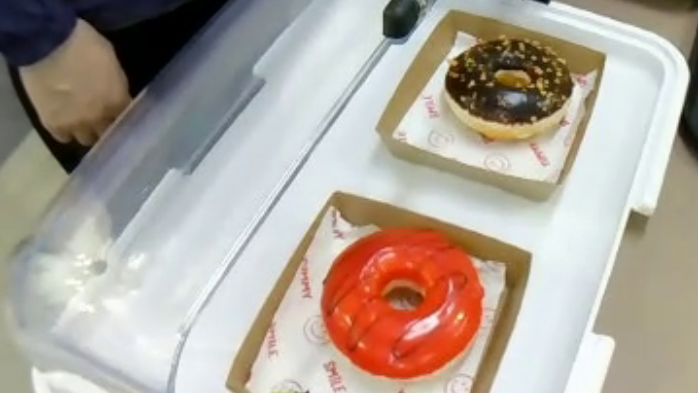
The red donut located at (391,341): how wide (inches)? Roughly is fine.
3 in
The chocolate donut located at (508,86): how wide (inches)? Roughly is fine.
4 in
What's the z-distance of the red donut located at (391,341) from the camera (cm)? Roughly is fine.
37 cm
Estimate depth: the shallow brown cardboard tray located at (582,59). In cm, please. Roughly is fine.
54 cm
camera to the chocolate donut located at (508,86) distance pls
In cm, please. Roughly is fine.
49 cm
